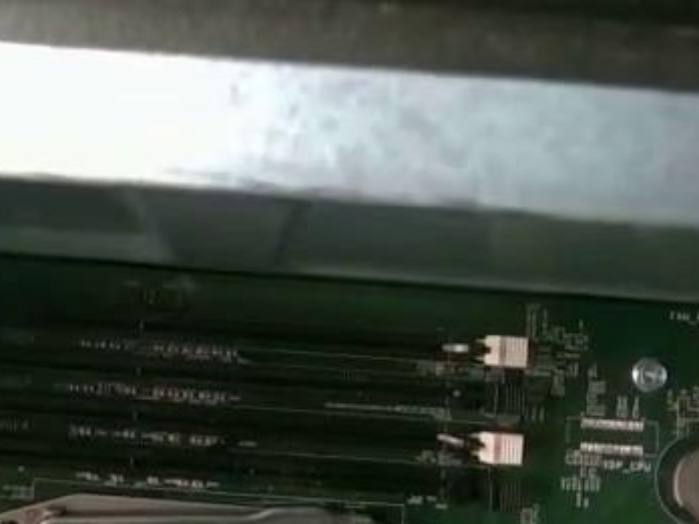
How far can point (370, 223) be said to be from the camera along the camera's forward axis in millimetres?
128

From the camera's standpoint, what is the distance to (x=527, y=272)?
179mm

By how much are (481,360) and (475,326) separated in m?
0.012

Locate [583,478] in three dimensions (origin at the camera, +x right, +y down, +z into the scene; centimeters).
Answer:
(5.4, 5.1, 19.3)

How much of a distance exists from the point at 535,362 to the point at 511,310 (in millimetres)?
13

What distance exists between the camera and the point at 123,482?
0.176 m

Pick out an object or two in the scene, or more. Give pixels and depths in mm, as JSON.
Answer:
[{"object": "case wall", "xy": [244, 111], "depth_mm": 38}]

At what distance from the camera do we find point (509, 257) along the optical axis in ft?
0.523

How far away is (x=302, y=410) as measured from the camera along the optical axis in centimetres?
18.3

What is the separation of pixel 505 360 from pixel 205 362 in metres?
0.066

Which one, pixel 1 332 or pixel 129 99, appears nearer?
pixel 129 99

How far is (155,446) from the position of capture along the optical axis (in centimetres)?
17.8

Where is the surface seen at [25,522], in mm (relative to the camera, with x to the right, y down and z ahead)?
(-73, 59, 171)

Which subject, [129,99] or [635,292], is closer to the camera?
[129,99]

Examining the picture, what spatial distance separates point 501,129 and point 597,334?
0.166 meters

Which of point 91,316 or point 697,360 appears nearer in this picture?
point 91,316

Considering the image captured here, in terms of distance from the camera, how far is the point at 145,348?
180 mm

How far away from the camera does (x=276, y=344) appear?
0.184 meters
